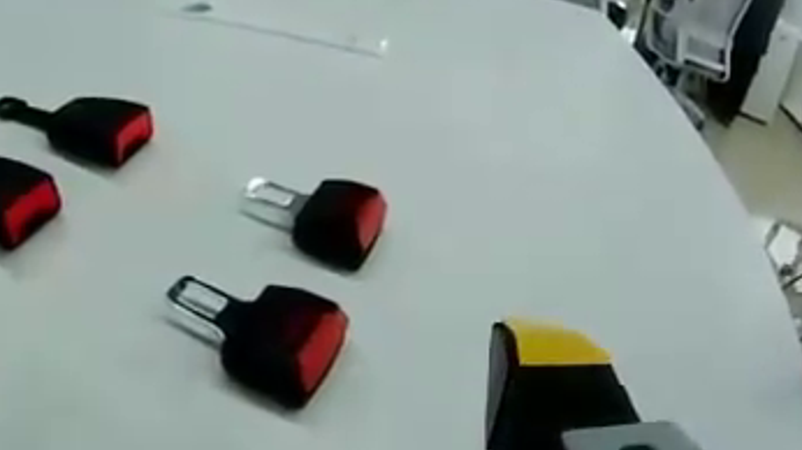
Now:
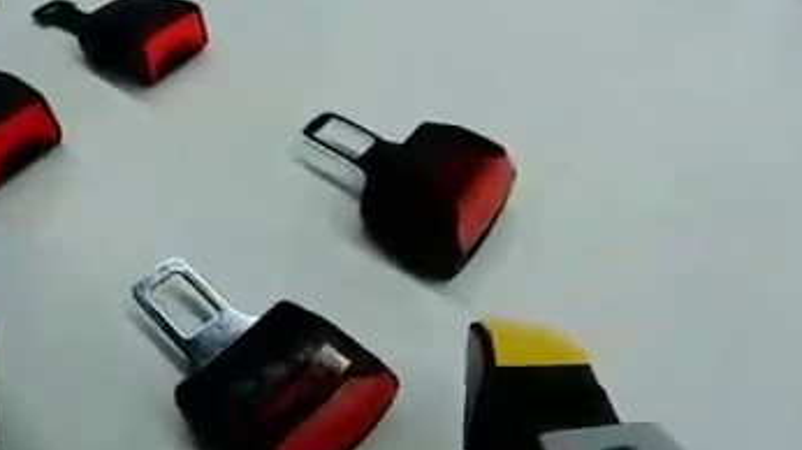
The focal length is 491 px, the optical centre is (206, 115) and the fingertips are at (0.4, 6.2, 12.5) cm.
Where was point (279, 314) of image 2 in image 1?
[270, 292]
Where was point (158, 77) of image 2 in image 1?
[122, 161]
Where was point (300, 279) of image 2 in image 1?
[266, 279]
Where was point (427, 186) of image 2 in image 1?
[334, 217]
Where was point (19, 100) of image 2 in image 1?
[32, 179]
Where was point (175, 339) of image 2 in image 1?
[205, 319]
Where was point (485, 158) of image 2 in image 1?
[367, 198]
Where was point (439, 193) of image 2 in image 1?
[344, 219]
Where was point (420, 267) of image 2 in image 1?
[339, 265]
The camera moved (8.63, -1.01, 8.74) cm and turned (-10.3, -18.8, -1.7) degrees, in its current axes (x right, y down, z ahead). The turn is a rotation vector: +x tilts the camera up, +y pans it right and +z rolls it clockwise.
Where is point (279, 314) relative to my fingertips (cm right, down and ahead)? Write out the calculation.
Match in image 1: (270, 292)
Lens distortion: small
Corrected for the turn = (270, 292) rotated by (10.3, 18.8, 1.7) degrees = (436, 213)
Disparity in x = 436 - 279 = 157 px
Pixels from centre = 436 - 206 = 230 px
Depth = (focal length * move right - pixels from centre * move ahead) / disparity = (491 * 8.63 - 230 * 8.74) / 157 = (4237.33 - 2010.2) / 157 = 2227.13 / 157 = 14.2 cm
Right of the camera ~ 2.3 cm
Down from the camera ~ 6.2 cm
From the fingertips = (right, down, depth) - fingertips = (2.3, 6.2, 14.2) - (0.4, 6.2, 12.5) = (1.9, 0.0, 1.7) cm
If I closed now, would that point be between the fingertips? no
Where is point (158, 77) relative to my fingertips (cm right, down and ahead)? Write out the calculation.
Match in image 1: (122, 161)
Lens distortion: small
Corrected for the turn = (122, 161) rotated by (10.3, 18.8, 1.7) degrees = (285, 72)
Disparity in x = 285 - 158 = 127 px
Pixels from centre = 285 - 206 = 79 px
Depth = (focal length * move right - pixels from centre * move ahead) / disparity = (491 * 8.63 - 79 * 8.74) / 127 = (4237.33 - 690.46) / 127 = 3546.87 / 127 = 27.9 cm
Right of the camera = (x - centre x) * depth / focal length = (158 - 206) * 27.9 / 491 = -2.7 cm
Down from the camera = (y - centre y) * depth / focal length = (77 - 115) * 27.9 / 491 = -2.2 cm
From the fingertips = (right, down, depth) - fingertips = (-2.7, -2.2, 27.9) - (0.4, 6.2, 12.5) = (-3.1, -8.4, 15.4) cm
If I closed now, would that point be between the fingertips? no
